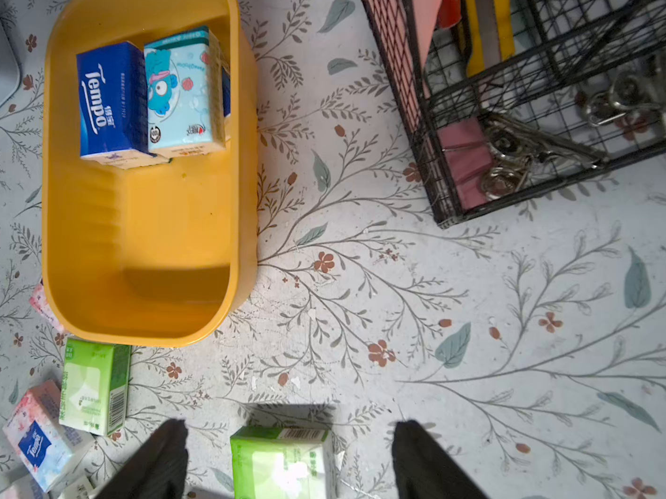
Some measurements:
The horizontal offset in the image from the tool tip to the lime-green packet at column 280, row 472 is 0.01 meters to the left.
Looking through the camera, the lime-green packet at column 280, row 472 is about 0.23 meters away.
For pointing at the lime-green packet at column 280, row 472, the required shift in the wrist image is down.
